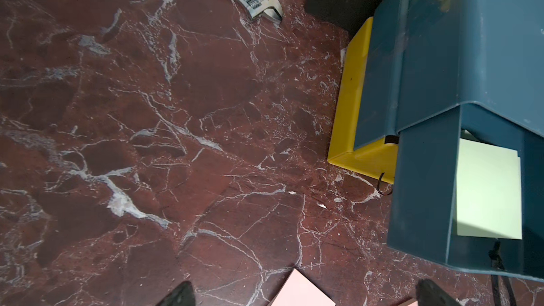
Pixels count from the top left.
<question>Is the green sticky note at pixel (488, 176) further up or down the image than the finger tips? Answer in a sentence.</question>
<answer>The green sticky note at pixel (488, 176) is further up in the image.</answer>
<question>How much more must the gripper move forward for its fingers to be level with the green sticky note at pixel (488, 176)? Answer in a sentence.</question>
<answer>The along-axis distance from the fingertips to the green sticky note at pixel (488, 176) works out to 11.2 cm.</answer>
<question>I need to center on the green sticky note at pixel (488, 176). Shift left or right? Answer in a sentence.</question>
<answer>Horizontally, the green sticky note at pixel (488, 176) is offset from the gripper to the right.</answer>
